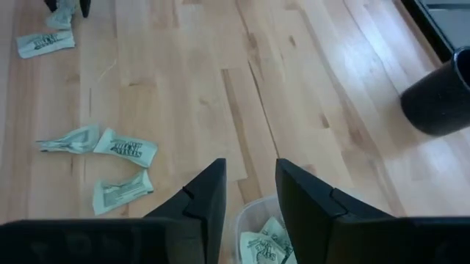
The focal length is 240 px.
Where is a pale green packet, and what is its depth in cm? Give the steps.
Location: (136, 149)
Endpoints: (100, 139), (153, 157)
Size in pixels = √((153 − 100)² + (157 − 139)²) = 56 px
True size ≈ 6.0 cm
Distance = focal length × true size ÷ size in pixels = 240 × 6.0 ÷ 56 = 25.7 cm
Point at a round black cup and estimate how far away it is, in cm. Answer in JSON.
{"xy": [435, 100], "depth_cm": 31.6}
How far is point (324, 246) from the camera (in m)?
0.065
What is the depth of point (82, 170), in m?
0.250
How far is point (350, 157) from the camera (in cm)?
31.3
